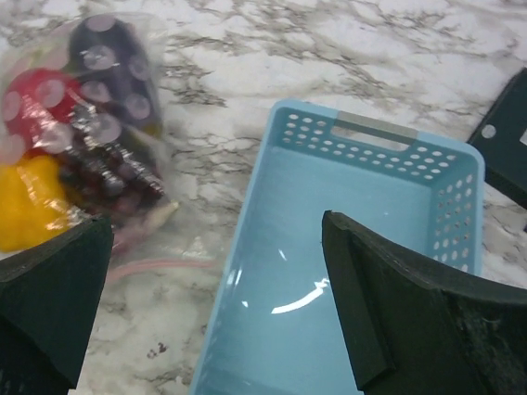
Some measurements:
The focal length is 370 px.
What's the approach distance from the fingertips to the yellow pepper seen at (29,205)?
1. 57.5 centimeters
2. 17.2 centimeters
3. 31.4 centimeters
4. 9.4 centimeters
4
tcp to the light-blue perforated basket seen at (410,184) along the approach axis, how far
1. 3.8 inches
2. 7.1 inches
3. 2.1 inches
2
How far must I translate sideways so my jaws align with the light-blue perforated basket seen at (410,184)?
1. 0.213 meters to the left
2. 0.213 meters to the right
2
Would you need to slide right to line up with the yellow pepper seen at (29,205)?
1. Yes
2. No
2
